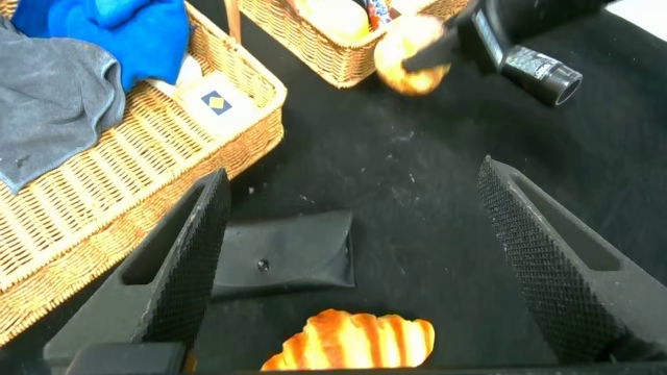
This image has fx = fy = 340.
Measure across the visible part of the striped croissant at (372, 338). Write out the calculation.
True span ≈ 12.2 cm
Opposite edges: (288, 340), (434, 337)
Apparent span = sqrt((434 - 288)^2 + (340 - 337)^2) = 146 px
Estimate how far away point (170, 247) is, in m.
0.09
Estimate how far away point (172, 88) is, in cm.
36.1
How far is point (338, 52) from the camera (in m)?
0.40
